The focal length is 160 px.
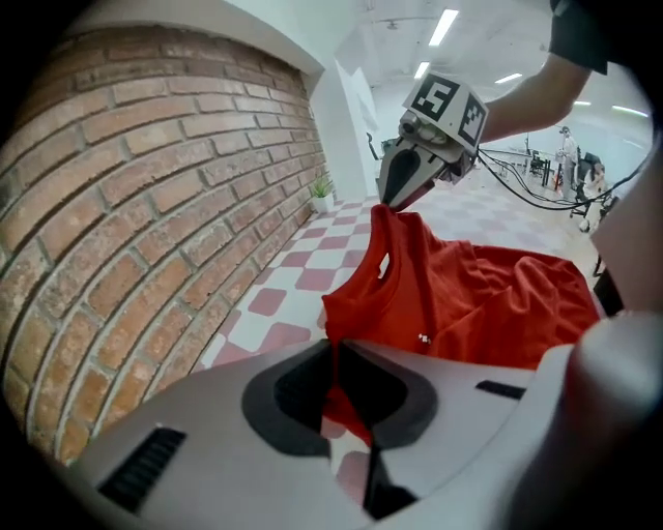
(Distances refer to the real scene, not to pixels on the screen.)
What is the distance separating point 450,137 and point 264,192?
1.441ft

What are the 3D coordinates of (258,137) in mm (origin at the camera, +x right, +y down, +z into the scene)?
(-216, -375, 361)

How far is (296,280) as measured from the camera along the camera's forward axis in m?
0.345

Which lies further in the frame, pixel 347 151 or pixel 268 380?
pixel 347 151

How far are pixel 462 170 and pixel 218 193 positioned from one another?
17.35 inches

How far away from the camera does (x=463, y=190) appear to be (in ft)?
1.627

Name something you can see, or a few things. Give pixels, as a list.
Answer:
- collar (393, 263)
- brick wall (155, 207)

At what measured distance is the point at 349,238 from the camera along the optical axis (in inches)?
16.60

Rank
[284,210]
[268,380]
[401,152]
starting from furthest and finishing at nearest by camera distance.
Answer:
[284,210] → [401,152] → [268,380]

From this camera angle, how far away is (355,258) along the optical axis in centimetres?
35.0

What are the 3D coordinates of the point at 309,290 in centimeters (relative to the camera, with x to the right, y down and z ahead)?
(-4.6, 5.2, 31.0)

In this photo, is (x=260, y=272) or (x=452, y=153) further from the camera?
(x=260, y=272)

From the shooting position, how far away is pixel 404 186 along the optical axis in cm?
19.2

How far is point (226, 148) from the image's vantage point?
10.98 inches

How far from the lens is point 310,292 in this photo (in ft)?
1.001

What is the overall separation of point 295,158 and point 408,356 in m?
0.677

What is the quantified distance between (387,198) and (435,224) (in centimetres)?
25.2

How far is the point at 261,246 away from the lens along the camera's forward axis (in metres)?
0.406
